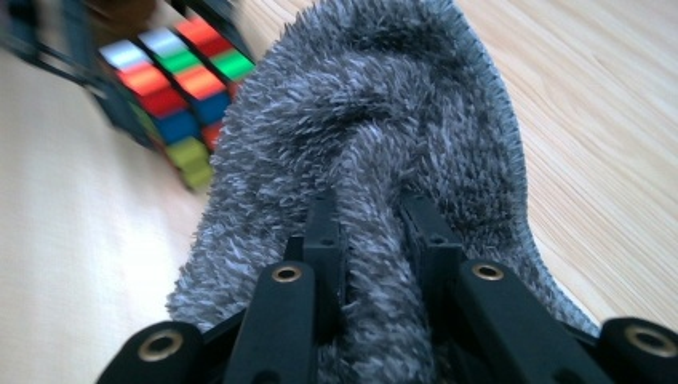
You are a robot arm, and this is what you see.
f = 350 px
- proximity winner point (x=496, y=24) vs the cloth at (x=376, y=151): The cloth at (x=376, y=151).
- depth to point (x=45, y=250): 17 cm.
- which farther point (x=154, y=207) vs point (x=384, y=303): Point (x=154, y=207).
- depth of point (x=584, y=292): 17 cm.
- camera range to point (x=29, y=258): 17 cm.
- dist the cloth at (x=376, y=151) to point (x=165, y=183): 15 cm.
